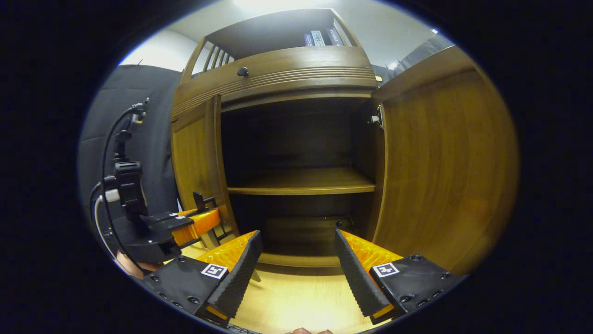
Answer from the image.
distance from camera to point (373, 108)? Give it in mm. 259
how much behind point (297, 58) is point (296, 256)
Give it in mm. 171
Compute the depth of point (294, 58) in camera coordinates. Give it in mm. 245
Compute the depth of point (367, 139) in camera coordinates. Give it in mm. 347
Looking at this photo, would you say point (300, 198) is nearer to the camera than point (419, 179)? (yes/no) no
